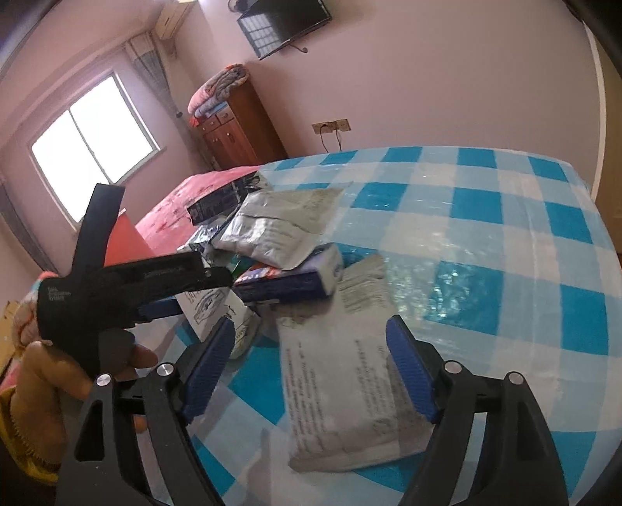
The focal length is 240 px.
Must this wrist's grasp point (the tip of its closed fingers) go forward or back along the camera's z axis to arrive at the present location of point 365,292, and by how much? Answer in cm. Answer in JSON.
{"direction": "forward", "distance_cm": 3.1}

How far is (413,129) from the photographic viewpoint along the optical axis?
116.4 cm

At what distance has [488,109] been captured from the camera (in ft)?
2.483

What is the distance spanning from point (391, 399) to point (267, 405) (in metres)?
0.090

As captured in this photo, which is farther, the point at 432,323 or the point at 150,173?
the point at 150,173

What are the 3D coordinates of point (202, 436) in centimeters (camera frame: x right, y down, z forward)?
(-8.9, 14.2, 13.6)

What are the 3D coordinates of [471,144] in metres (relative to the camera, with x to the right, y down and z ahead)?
(0.847, -0.606, 0.975)

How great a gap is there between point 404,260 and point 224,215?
25.7 cm

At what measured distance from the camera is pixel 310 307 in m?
0.164

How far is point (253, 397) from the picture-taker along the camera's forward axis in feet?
0.495

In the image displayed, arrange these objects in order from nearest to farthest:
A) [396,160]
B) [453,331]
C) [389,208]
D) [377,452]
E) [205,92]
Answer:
[377,452] < [453,331] < [389,208] < [396,160] < [205,92]

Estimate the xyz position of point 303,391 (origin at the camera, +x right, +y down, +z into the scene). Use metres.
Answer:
(-0.006, 0.076, 0.122)

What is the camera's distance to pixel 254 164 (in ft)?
6.613

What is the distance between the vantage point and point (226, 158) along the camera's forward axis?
88.89 inches

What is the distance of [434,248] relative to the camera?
0.183 m

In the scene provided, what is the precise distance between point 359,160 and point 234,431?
0.370 metres

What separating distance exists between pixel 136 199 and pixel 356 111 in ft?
7.862

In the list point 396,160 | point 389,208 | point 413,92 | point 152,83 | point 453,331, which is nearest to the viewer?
point 453,331

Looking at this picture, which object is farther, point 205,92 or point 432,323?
point 205,92

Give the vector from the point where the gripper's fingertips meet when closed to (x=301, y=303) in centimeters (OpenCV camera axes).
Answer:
(-1.0, -0.4, 3.9)

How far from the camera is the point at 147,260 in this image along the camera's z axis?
123mm

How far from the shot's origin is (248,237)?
195 millimetres

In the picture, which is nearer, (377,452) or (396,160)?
(377,452)

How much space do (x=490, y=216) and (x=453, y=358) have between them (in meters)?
0.143

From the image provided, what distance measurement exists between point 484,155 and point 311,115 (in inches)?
63.80

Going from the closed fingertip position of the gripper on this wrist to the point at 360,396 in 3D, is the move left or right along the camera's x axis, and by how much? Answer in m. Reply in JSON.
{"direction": "right", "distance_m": 0.023}

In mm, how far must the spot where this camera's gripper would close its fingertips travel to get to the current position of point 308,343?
19
